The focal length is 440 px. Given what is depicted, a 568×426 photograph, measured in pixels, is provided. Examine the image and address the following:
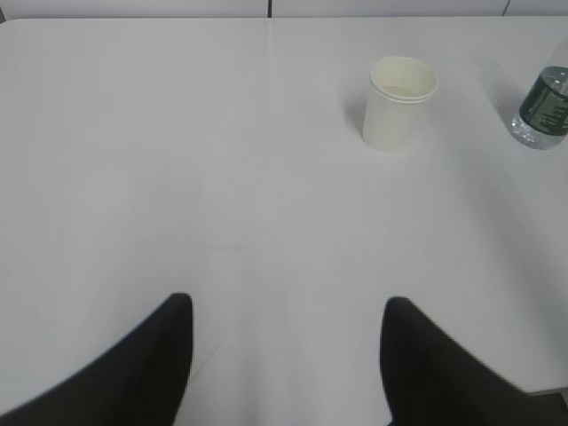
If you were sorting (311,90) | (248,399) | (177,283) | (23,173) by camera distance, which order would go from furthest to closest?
(311,90)
(23,173)
(177,283)
(248,399)

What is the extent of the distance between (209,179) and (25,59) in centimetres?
32.6

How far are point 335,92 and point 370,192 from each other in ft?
0.56

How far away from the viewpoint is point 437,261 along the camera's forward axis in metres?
0.41

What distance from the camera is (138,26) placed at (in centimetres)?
64.2

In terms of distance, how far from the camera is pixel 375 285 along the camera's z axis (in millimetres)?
389

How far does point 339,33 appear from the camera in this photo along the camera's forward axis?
2.168 feet

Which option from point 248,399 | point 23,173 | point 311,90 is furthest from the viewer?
point 311,90

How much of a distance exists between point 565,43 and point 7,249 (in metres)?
0.59

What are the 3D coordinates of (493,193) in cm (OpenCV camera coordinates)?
(22.4, -0.6, 46.9)

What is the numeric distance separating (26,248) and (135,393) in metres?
0.38

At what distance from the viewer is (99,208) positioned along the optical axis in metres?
0.43

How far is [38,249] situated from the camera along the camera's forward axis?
15.45 inches

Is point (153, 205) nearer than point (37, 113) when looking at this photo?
Yes

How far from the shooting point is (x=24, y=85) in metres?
0.54

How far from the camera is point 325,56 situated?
621mm

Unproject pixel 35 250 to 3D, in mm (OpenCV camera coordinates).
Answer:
(-221, 46, 392)

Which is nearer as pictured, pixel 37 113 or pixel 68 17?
pixel 37 113

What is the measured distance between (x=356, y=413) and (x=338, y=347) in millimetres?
49

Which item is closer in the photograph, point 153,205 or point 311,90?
point 153,205

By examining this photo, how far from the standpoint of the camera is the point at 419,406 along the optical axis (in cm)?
9.0

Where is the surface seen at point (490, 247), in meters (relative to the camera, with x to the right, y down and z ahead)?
(0.198, 0.047, 0.422)

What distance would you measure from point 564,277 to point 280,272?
0.26 m
